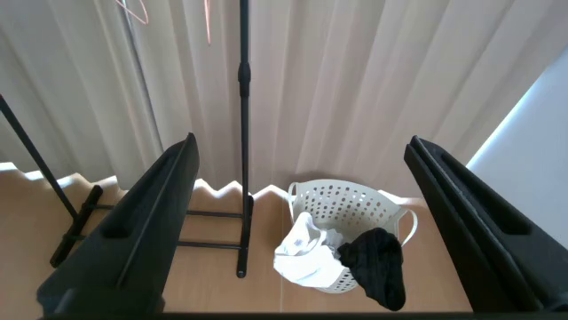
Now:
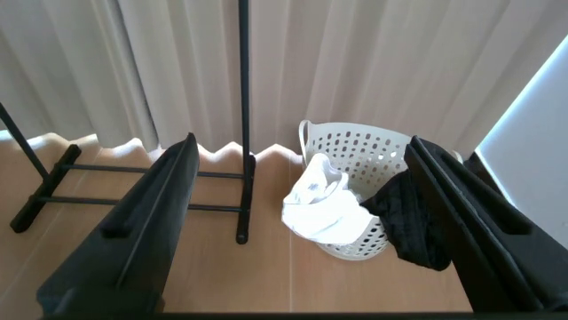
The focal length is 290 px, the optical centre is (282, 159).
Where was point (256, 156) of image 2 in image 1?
[254, 195]
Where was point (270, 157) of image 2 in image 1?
[266, 197]
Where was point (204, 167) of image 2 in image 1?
[208, 205]
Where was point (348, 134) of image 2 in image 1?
[330, 187]
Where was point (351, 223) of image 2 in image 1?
[326, 273]
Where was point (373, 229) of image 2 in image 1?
[345, 275]
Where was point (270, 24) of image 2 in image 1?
[266, 100]
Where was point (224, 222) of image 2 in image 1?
[226, 259]
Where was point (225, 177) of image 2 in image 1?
[227, 216]
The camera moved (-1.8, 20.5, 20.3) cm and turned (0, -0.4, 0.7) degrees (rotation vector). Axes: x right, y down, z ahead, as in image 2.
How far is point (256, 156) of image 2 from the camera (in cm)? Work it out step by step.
Match in image 1: (254, 195)
Lens distortion: small
Corrected for the turn = (254, 195) rotated by (0, 0.4, -0.7) degrees = (256, 195)
Parallax in y = 195 - 156 = 39 px
Pixels from centre = 195 - 159 = 36 px
Depth = (focal length × move down - pixels from centre × move ahead) / parallax = (290 × 20.5 - 36 × 20.3) / 39 = (5945 - 730.8) / 39 = 5214.2 / 39 = 133.7 cm
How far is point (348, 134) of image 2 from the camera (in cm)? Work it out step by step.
Match in image 1: (330, 187)
Lens distortion: small
Corrected for the turn = (330, 187) rotated by (0, 0.4, -0.7) degrees = (332, 186)
Parallax in y = 186 - 134 = 52 px
Pixels from centre = 186 - 159 = 27 px
Depth = (focal length × move down - pixels from centre × move ahead) / parallax = (290 × 20.5 - 27 × 20.3) / 52 = (5945 - 548.1) / 52 = 5396.9 / 52 = 103.8 cm
